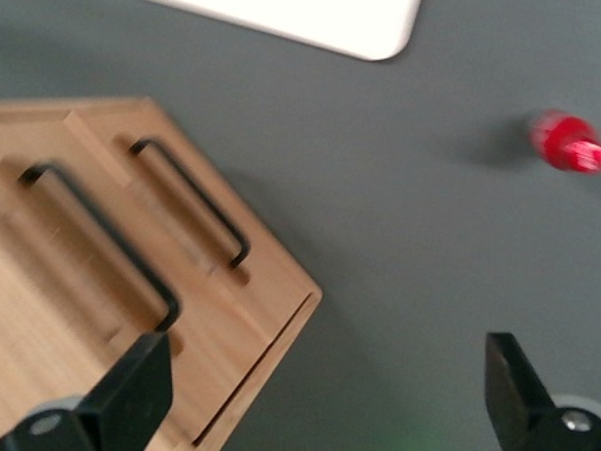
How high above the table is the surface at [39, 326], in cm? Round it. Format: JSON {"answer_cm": 33}
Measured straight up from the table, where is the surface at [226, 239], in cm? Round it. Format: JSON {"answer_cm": 10}
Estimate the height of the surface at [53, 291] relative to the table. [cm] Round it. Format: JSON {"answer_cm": 32}
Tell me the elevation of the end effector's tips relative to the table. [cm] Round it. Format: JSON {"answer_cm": 49}
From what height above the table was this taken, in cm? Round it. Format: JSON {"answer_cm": 63}
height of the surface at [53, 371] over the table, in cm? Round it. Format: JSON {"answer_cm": 33}
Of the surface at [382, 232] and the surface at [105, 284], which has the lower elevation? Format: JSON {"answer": "surface at [382, 232]"}
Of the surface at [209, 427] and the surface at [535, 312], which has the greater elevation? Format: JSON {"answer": "surface at [209, 427]"}
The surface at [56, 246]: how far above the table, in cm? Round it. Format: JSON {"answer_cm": 29}
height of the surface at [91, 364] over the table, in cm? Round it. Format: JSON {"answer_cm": 33}
